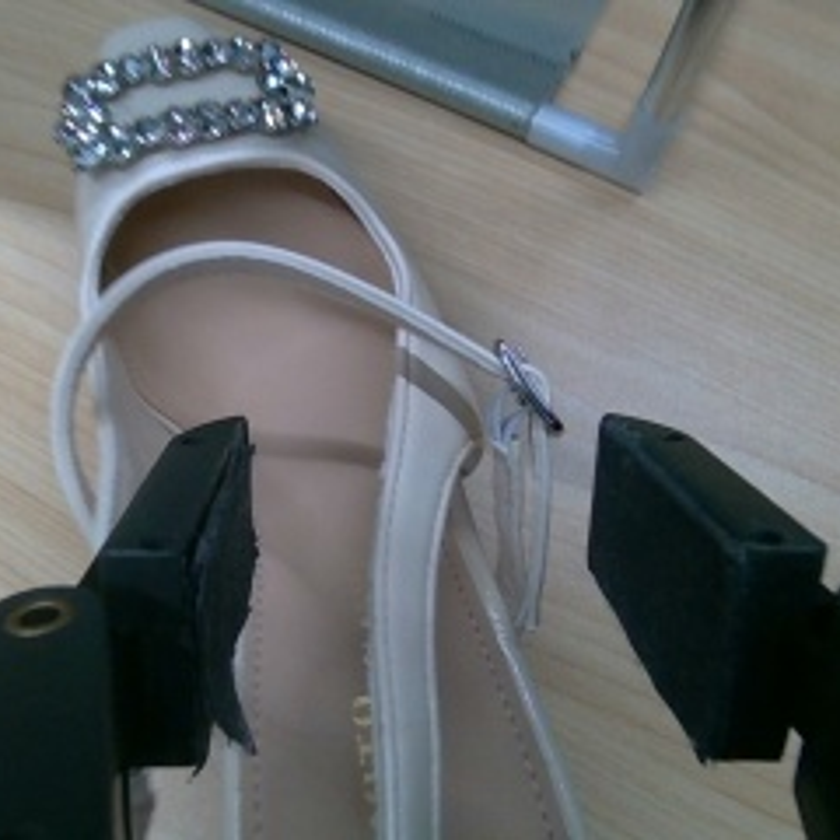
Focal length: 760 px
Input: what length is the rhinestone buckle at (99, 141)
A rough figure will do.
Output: 5 cm
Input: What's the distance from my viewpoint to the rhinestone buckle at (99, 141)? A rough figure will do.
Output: 16 cm
